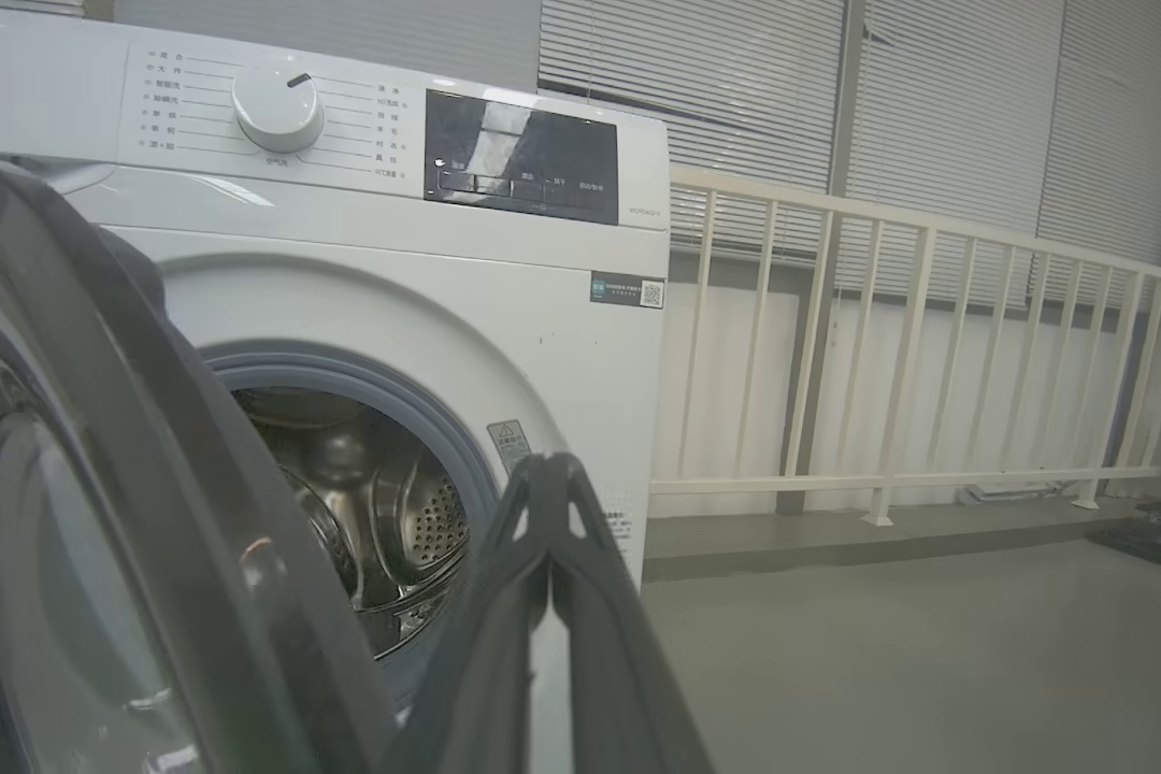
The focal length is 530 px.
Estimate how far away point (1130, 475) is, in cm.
164.5
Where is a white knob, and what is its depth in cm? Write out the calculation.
Location: (278, 105)
Edges: (267, 65), (290, 151)
Size in pixels = sqrt((290 - 267)^2 + (151 - 65)^2) = 89 px
Physical size ≈ 5.2 cm
Depth = focal length * physical size / size in pixels = 530 * 5.2 / 89 = 31.0 cm
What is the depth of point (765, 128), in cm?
124.2
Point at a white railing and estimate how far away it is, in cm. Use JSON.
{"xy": [1144, 291], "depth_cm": 156.1}
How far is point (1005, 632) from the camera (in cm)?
111.0
